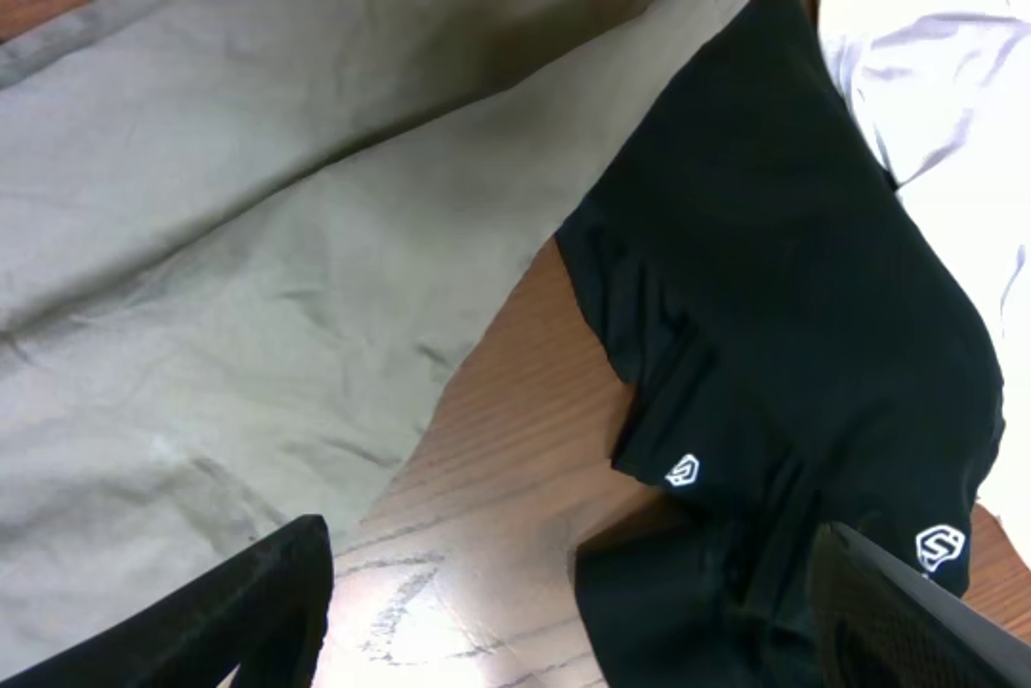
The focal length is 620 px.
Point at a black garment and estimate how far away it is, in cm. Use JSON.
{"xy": [806, 325], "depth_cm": 25.9}
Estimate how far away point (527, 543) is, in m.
0.31
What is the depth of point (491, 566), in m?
0.30
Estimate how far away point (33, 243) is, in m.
0.27
